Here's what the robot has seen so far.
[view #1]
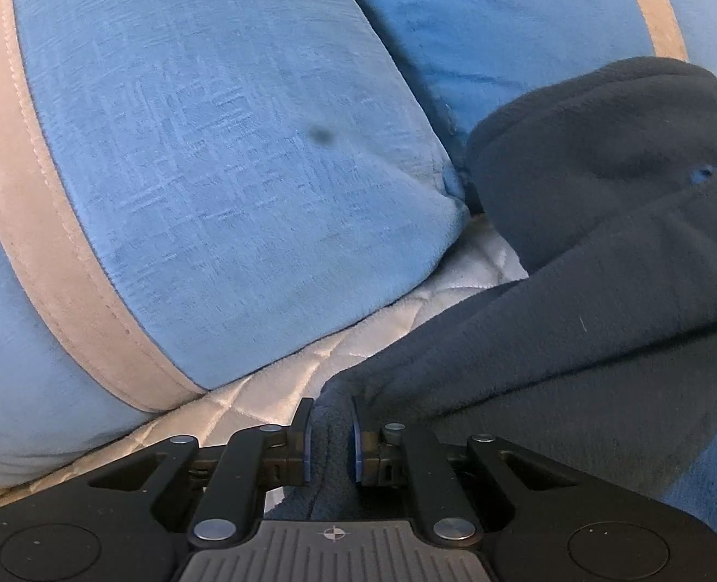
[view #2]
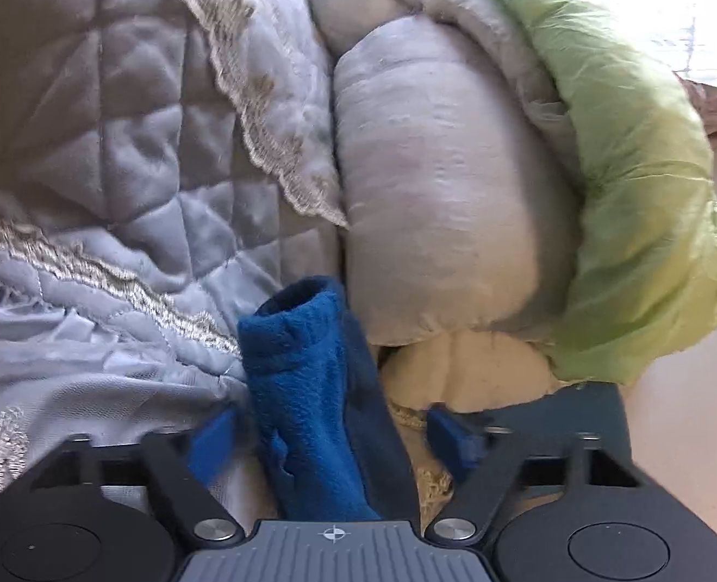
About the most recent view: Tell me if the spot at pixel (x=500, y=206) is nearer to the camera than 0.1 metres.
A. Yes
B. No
B. No
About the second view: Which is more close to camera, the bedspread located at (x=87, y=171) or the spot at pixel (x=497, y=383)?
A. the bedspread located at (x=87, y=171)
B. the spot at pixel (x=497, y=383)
A. the bedspread located at (x=87, y=171)
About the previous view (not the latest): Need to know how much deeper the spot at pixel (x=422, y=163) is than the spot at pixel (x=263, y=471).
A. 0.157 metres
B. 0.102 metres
A. 0.157 metres
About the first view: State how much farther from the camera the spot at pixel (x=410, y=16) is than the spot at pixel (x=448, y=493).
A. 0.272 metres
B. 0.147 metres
B. 0.147 metres
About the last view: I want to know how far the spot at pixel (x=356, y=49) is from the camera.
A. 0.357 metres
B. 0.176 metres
A. 0.357 metres
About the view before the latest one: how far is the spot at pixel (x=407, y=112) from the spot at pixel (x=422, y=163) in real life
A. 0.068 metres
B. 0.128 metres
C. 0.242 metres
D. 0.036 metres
D. 0.036 metres
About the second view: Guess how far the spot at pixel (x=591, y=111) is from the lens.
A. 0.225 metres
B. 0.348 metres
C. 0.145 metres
A. 0.225 metres
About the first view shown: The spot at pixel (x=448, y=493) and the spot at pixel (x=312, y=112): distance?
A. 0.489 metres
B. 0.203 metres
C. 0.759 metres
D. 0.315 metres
B. 0.203 metres
